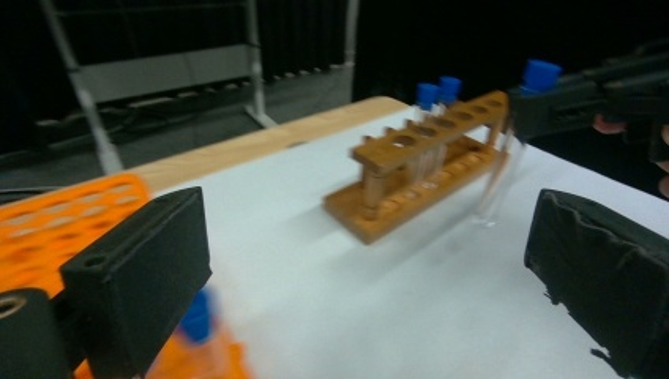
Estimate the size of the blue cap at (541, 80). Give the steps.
Real size ≈ 1.8 cm
Edges: (541, 60), (541, 92)
Apparent size = 92 - 60 = 32 px
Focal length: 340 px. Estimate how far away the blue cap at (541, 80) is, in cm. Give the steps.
Depth = focal length * real size / apparent size = 340 * 1.8 / 32 = 19.1 cm
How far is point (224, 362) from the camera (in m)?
0.18
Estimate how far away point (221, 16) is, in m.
1.90
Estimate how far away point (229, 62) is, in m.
1.69
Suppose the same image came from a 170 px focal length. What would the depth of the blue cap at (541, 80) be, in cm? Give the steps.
Depth = focal length * real size / apparent size = 170 * 1.8 / 32 = 9.6 cm
